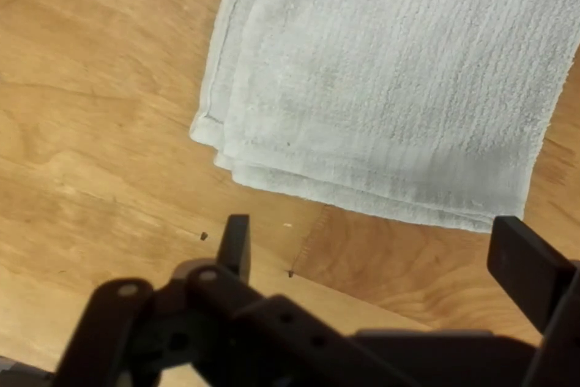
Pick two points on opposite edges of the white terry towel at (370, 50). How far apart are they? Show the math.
Real span ≈ 20.6 cm
Endpoints: (217, 16), (558, 93)
Span in pixels = √((558 − 217)² + (93 − 16)²) = 350 px
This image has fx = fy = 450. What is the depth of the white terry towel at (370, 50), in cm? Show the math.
Depth = focal length × real span / span in pixels = 450 × 20.6 / 350 = 26.5 cm
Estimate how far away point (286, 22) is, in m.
0.252
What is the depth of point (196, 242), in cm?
30.4
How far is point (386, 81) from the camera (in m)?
0.270
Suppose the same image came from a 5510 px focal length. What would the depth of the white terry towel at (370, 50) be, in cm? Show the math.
Depth = focal length × real span / span in pixels = 5510 × 20.6 / 350 = 324.3 cm
